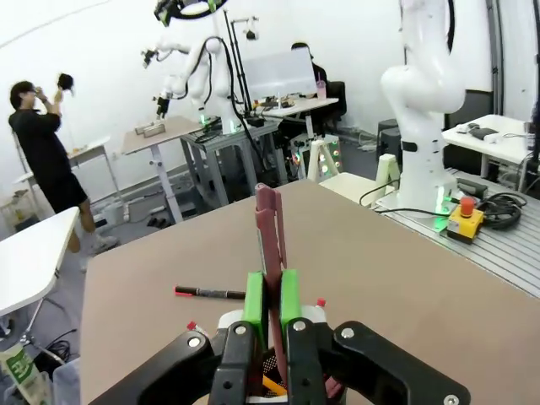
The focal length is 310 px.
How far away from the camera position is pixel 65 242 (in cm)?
76.4

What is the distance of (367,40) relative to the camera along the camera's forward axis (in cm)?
283.3

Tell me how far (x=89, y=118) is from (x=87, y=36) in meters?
0.99

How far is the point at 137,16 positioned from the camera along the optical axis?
2855mm

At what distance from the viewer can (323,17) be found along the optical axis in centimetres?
317.0

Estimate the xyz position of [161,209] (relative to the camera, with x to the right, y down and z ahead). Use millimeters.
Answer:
(-1264, 21, 3287)

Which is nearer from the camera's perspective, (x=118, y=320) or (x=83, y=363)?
(x=83, y=363)

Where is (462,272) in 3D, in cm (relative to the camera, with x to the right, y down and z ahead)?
(28.6, 9.9, 39.8)

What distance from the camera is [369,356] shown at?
0.291ft

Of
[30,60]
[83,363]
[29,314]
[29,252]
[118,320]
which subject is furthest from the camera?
[30,60]

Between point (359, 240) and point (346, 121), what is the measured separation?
11.655ft

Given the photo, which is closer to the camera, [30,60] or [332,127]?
[30,60]

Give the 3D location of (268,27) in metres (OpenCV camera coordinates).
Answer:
(-0.071, -2.336, 3.499)

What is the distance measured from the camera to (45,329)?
1705 millimetres

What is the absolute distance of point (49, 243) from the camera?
30.25 inches

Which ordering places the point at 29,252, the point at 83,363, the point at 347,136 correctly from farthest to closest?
1. the point at 347,136
2. the point at 29,252
3. the point at 83,363

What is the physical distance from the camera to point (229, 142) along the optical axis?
220.7 centimetres

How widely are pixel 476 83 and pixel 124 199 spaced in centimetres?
406.3

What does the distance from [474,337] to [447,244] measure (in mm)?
421

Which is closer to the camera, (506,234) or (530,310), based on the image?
(530,310)

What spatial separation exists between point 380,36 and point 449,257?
2976mm

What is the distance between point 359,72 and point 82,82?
3.20m

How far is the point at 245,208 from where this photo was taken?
0.73 metres
